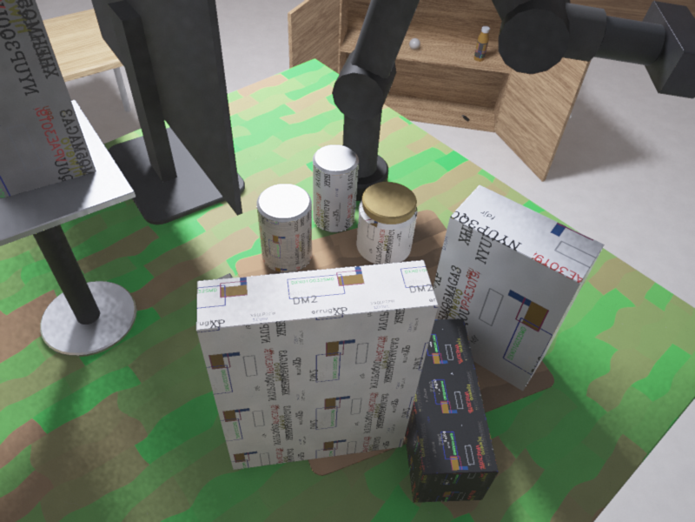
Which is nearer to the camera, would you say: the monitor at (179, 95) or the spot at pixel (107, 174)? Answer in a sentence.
Of the monitor at (179, 95) and the spot at pixel (107, 174), nearest the camera position is the spot at pixel (107, 174).
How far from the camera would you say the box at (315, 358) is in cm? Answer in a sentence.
The range from the camera to the box at (315, 358) is 50.4cm.
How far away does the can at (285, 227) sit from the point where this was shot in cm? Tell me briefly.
The can at (285, 227) lies at roughly 76.8cm from the camera.
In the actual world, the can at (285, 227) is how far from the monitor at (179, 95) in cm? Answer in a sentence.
From the can at (285, 227) to the monitor at (179, 95) it is 21.8cm.
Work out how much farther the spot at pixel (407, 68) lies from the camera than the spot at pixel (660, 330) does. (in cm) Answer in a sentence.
With the spot at pixel (660, 330) set to zero depth, the spot at pixel (407, 68) sits at 185.3cm.
